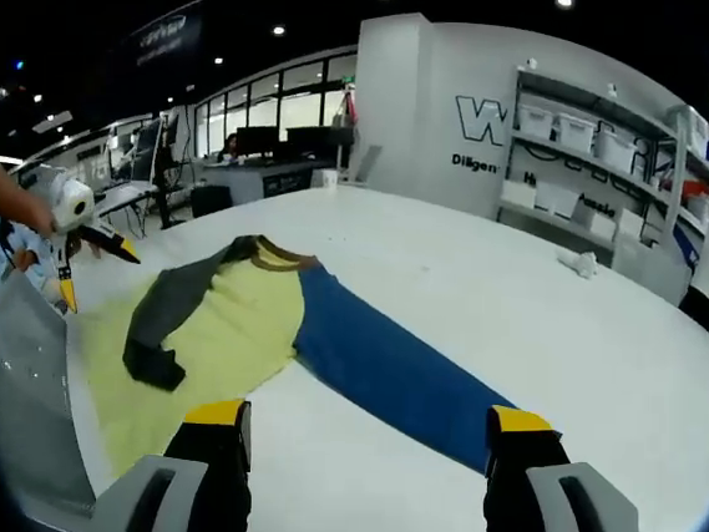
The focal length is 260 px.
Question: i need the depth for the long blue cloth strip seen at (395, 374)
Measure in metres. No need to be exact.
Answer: 0.26

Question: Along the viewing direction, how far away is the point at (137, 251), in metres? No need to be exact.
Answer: 0.52

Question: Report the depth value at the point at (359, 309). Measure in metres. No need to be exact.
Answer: 0.36

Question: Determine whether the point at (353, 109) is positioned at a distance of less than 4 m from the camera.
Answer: Yep

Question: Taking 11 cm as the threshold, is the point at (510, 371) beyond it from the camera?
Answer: Yep

